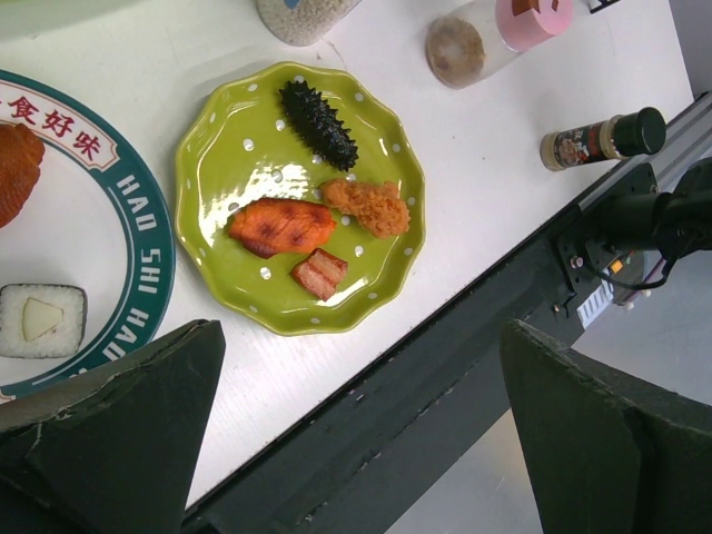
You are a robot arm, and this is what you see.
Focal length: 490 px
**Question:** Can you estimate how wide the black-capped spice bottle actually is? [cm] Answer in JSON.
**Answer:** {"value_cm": 3.5}

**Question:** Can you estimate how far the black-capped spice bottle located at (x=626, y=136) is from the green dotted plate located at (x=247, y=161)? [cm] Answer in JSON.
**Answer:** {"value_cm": 32.5}

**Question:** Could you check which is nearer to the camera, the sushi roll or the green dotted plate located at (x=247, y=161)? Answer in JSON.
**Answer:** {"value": "sushi roll"}

